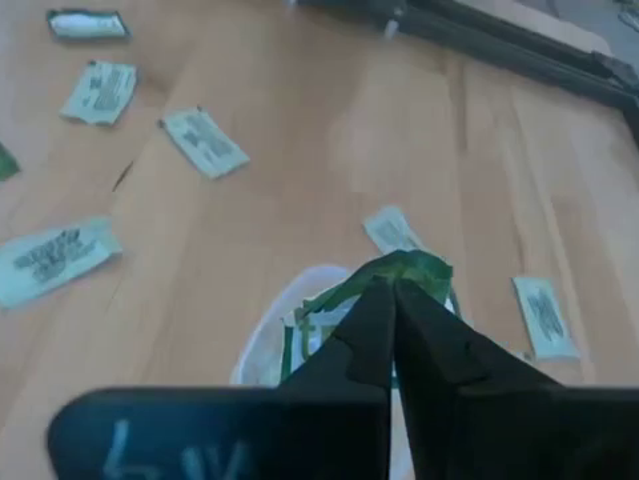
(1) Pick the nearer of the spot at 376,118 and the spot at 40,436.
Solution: spot at 40,436
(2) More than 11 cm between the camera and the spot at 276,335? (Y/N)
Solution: Y
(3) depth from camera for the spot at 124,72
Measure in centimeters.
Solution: 32.2
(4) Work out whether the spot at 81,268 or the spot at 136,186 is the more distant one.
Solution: spot at 136,186
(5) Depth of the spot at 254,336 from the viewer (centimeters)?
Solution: 23.9
